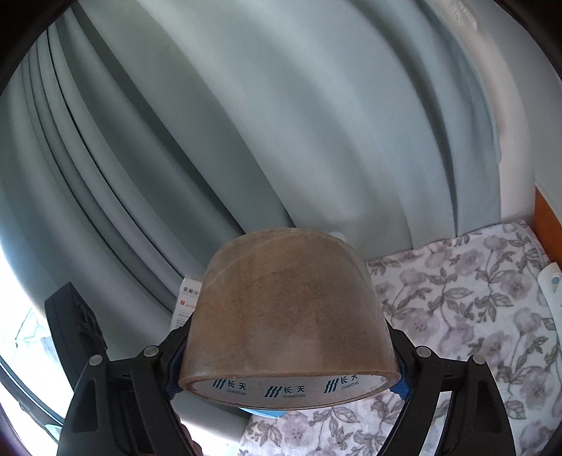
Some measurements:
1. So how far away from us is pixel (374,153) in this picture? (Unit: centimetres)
33.7 centimetres
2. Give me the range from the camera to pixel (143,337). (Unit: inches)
11.7 inches
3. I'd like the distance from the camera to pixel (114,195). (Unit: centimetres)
29.8 centimetres
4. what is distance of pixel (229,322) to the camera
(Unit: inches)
2.6 inches
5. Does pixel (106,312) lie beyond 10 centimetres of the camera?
yes
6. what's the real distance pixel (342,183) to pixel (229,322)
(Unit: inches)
14.6 inches
